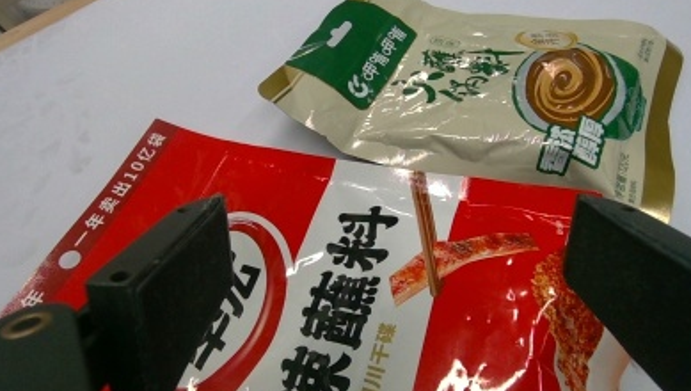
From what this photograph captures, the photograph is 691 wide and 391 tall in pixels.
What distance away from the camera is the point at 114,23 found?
0.303 m

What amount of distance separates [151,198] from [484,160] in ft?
0.494

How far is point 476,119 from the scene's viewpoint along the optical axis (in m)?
0.166

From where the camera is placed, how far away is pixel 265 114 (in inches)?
8.45

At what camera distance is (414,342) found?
0.122 meters

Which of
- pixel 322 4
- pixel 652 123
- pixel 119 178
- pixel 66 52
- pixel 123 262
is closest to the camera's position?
pixel 123 262

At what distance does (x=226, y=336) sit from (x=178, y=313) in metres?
0.081

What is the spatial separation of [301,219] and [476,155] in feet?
0.260

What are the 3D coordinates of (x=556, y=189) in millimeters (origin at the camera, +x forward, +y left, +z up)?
(141, -79, 2)

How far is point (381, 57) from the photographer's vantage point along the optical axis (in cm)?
21.2

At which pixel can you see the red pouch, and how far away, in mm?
[379, 271], 140 mm

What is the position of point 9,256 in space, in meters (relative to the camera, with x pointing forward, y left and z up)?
(0.193, 0.165, -0.030)

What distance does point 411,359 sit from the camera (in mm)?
119

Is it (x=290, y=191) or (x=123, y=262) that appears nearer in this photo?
(x=123, y=262)

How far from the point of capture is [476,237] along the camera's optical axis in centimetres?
13.7

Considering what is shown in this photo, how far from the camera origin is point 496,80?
0.587 ft

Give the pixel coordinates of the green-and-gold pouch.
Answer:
[494, 91]

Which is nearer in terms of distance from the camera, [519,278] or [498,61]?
[519,278]

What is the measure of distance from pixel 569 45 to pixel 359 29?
10.8 centimetres
